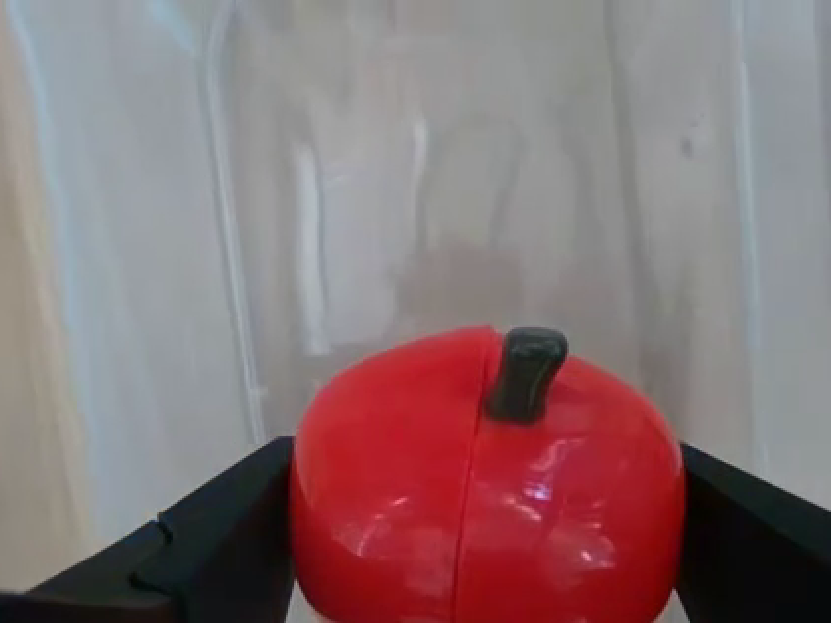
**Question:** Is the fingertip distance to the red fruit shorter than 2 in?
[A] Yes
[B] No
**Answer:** A

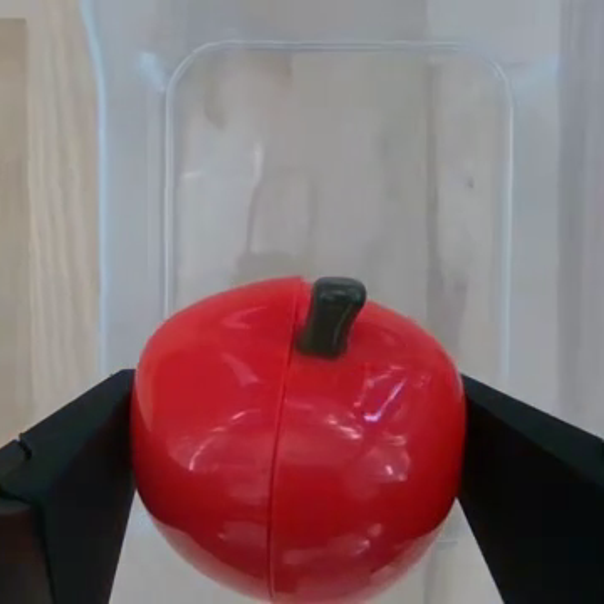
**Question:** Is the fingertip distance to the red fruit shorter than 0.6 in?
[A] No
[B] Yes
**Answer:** A

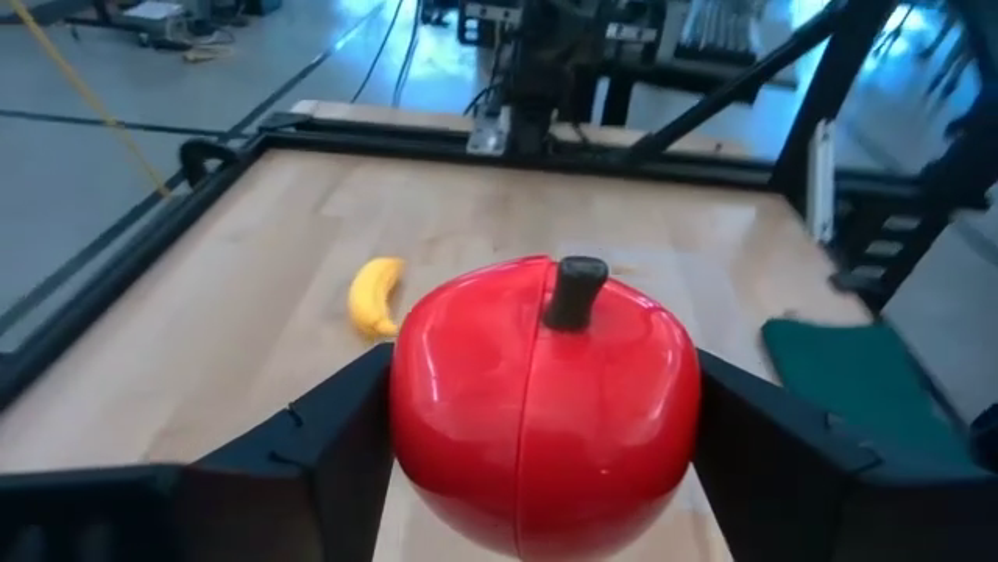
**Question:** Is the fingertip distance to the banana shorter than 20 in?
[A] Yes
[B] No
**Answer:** A

